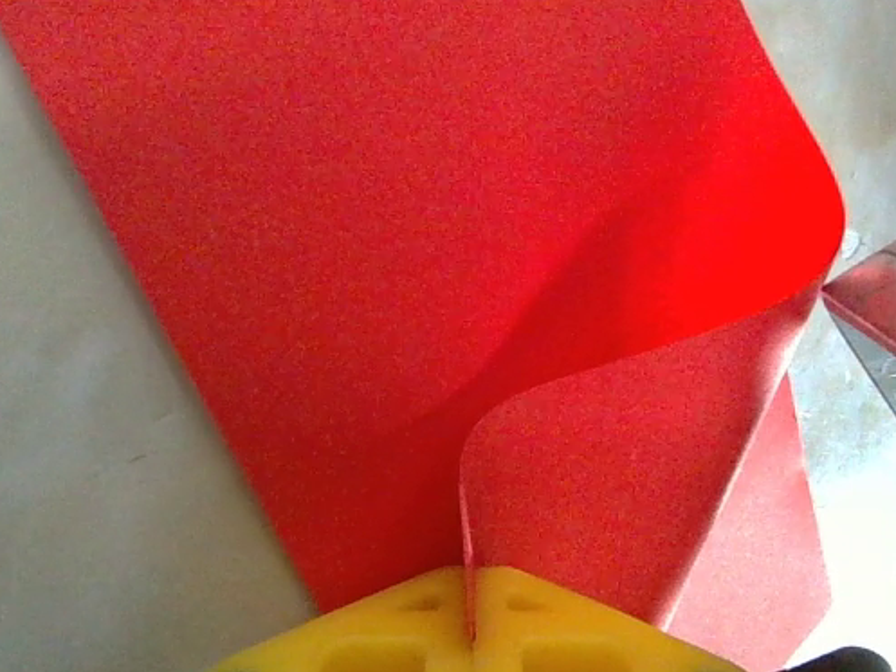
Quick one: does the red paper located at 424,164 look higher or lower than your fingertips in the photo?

Higher.

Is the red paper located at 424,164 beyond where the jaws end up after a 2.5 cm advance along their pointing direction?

No.

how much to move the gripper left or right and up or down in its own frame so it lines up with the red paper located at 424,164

0.6 cm left / 5.5 cm up.

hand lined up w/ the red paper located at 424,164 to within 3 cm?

No.

